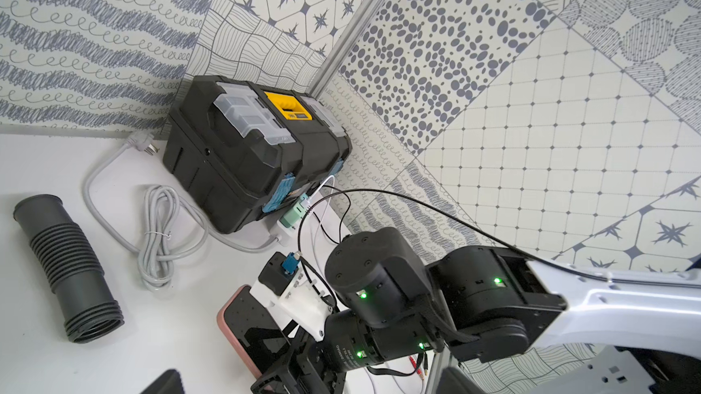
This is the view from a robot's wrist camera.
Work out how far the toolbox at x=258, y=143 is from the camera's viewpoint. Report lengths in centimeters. 40.6 centimeters
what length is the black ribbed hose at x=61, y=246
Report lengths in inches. 6.5 inches
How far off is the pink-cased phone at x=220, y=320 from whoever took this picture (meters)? 0.330 meters
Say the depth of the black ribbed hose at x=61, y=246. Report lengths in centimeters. 29.1 centimeters
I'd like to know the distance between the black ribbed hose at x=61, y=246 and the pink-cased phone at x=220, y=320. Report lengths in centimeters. 18.4 centimeters
